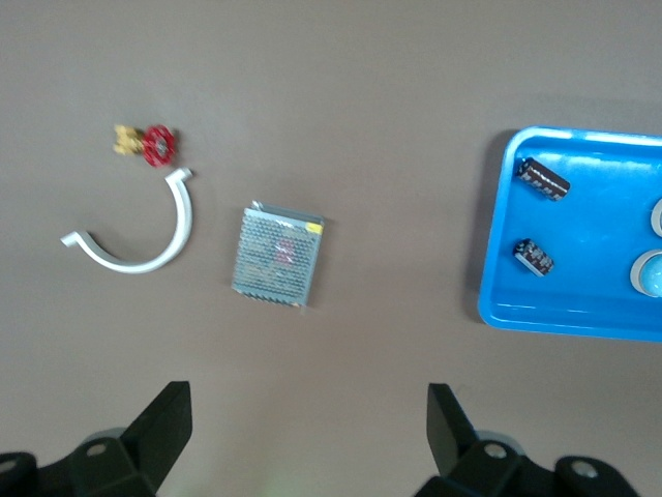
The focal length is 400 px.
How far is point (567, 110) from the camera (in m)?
0.503
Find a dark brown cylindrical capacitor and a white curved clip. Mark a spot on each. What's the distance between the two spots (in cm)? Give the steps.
Dark brown cylindrical capacitor: pixel (532, 171), depth: about 49.2 cm
White curved clip: pixel (176, 180), depth: about 51.4 cm
Difference in the image plane: about 44.7 cm
Depth difference = 51.4 - 49.2 = 2.2 cm
Straight-line distance = sqrt(difference in the image plane^2 + depth difference^2) = sqrt(44.7^2 + 2.2^2) = 44.8 cm
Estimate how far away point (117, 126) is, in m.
0.502
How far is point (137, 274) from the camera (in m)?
0.567
